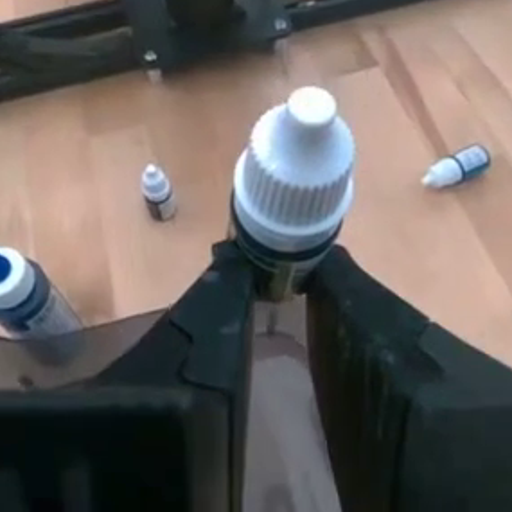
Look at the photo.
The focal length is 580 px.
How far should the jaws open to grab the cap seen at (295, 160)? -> 0.017 meters.
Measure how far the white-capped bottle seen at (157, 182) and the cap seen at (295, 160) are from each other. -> 0.297 meters.
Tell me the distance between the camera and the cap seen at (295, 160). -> 0.080 meters.
